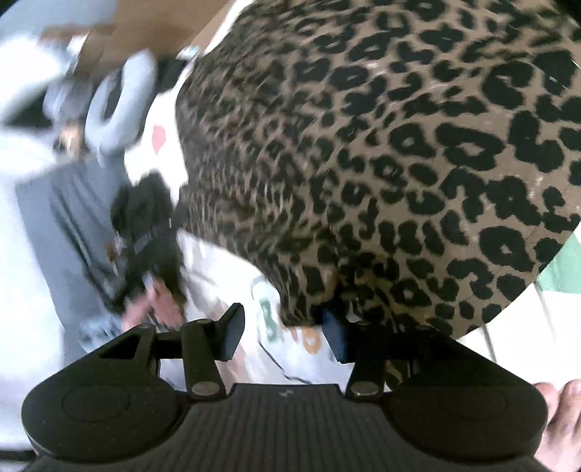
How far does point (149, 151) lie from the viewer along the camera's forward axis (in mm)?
500

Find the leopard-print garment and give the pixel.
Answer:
(381, 163)

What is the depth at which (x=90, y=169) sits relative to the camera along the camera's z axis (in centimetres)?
52.3

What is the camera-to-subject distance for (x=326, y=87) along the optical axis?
0.173 meters

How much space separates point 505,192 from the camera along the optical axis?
3.97 inches

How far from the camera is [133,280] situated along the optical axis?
1.010ft

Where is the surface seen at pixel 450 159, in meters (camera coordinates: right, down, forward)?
(0.085, -0.049, 0.121)

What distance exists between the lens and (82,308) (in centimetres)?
59.7

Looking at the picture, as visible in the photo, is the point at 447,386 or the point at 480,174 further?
the point at 480,174

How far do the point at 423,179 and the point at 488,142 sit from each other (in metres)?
0.046

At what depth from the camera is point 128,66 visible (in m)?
0.399

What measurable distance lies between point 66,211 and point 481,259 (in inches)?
32.28

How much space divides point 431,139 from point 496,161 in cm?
3.9

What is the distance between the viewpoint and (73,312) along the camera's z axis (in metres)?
0.580

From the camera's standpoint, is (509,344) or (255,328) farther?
(255,328)

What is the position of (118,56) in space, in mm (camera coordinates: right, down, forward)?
(-426, -474, 416)

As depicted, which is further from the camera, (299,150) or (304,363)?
(304,363)

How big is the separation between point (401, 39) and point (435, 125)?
6.4cm
